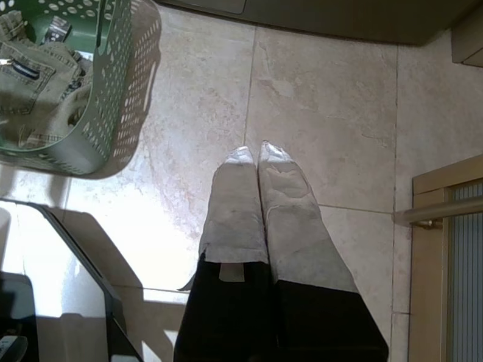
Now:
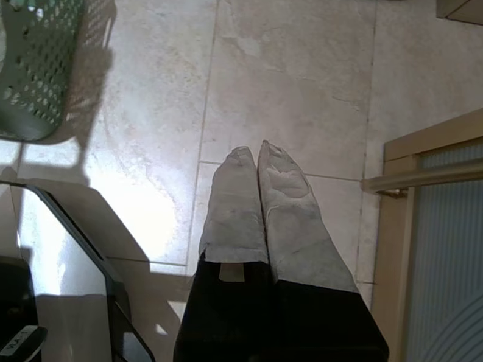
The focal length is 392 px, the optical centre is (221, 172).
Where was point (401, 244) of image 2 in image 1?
[437, 274]
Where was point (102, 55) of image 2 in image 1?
[147, 96]
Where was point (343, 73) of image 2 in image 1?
[371, 112]
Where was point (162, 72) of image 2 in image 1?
[203, 111]
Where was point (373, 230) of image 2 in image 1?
[406, 261]
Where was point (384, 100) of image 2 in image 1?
[409, 137]
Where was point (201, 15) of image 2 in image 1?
[238, 60]
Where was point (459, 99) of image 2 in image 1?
[478, 136]
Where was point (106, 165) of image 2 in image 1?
[151, 198]
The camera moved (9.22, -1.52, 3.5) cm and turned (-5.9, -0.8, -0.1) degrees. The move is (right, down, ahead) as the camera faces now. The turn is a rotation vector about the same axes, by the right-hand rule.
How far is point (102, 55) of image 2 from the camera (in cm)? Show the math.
Match in image 1: (147, 96)
Lens distortion: small
Corrected for the turn = (147, 96) rotated by (5.9, 0.8, 0.1) degrees = (151, 53)
Disparity in x = 151 - 102 = 49 px
Pixels from centre = 151 - 221 = -70 px
Depth = (focal length × move right - pixels from centre × move ahead) / disparity = (392 × 9.22 - (-70) × 3.5) / 49 = (3614.24 - (-245)) / 49 = 3859.24 / 49 = 78.8 cm
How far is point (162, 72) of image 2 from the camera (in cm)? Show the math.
Match in image 1: (203, 111)
Lens distortion: small
Corrected for the turn = (203, 111) rotated by (5.9, 0.8, 0.1) degrees = (208, 69)
Disparity in x = 208 - 162 = 46 px
Pixels from centre = 208 - 221 = -13 px
Depth = (focal length × move right - pixels from centre × move ahead) / disparity = (392 × 9.22 - (-13) × 3.5) / 46 = (3614.24 - (-45.5)) / 46 = 3659.74 / 46 = 79.6 cm
